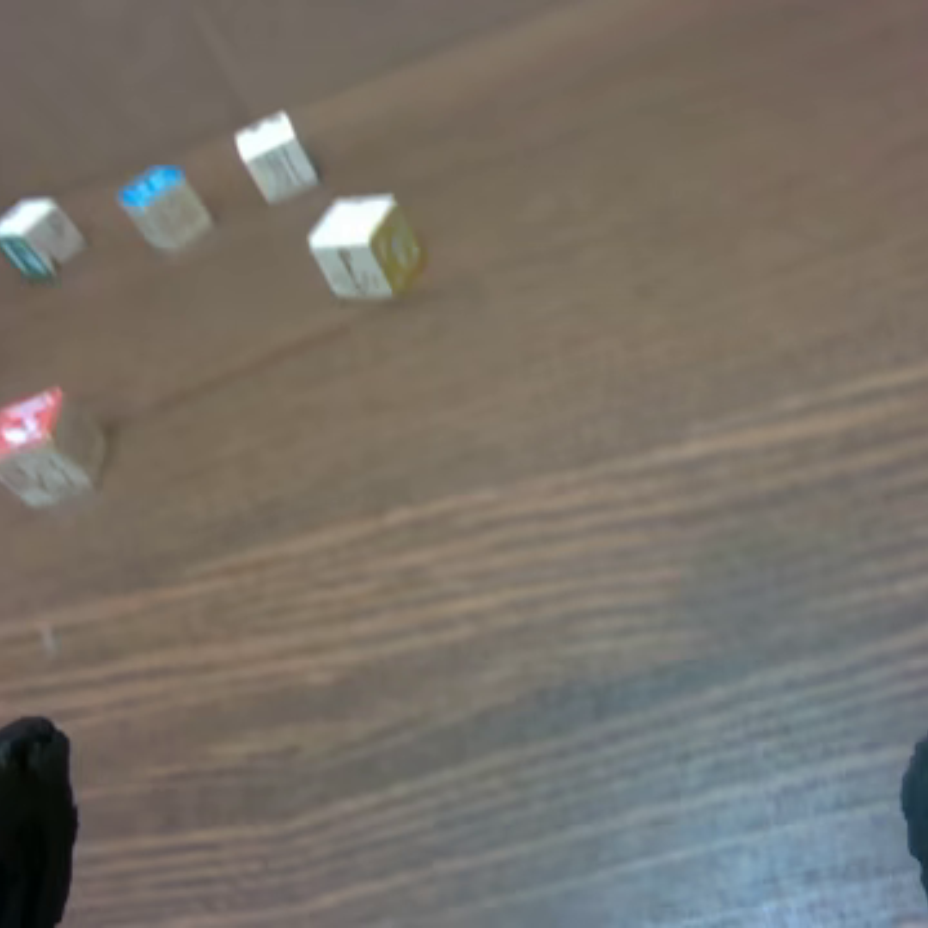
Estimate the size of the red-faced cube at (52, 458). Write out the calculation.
Physical span: about 4.5 cm
Endpoints: (3, 409), (85, 491)
Span in the image = sqrt((85 - 3)^2 + (491 - 409)^2) = 116 px
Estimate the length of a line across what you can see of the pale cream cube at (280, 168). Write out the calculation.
Physical span: about 3.9 cm
Endpoints: (258, 125), (293, 194)
Span in the image = sqrt((293 - 258)^2 + (194 - 125)^2) = 77 px
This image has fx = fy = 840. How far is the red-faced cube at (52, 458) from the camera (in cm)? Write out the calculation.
Distance from the camera = focal length * physical span / span in the image = 840 * 4.5 / 116 = 32.6 cm
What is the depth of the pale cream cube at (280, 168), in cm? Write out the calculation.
Distance from the camera = focal length * physical span / span in the image = 840 * 3.9 / 77 = 42.5 cm
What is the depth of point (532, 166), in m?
0.385
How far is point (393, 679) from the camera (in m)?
0.225
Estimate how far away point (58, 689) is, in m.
0.262
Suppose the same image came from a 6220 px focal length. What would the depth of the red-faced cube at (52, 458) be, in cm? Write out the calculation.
Distance from the camera = focal length * physical span / span in the image = 6220 * 4.5 / 116 = 241.3 cm
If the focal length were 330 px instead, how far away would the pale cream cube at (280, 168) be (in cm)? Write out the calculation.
Distance from the camera = focal length * physical span / span in the image = 330 * 3.9 / 77 = 16.7 cm
